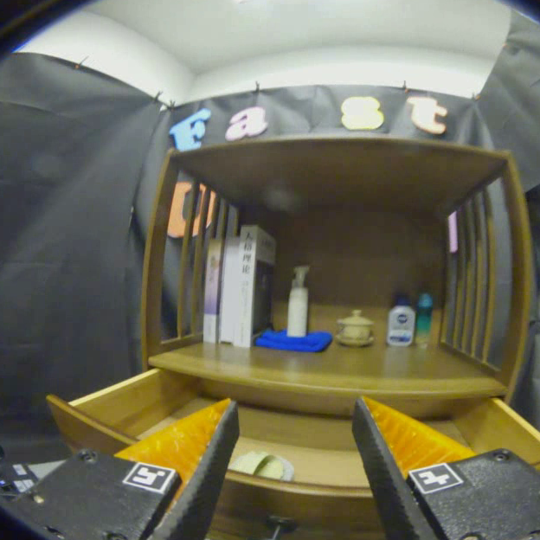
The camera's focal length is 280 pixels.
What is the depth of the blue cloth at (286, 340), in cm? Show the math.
Actual span ≈ 14.5 cm
Edges: (256, 339), (330, 342)
Span in pixels = √((330 − 256)² + (342 − 339)²) = 74 px
Distance = focal length × actual span ÷ span in pixels = 280 × 14.5 ÷ 74 = 54.9 cm
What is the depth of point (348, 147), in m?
0.344
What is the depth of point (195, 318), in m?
0.522
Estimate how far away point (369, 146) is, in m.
0.335
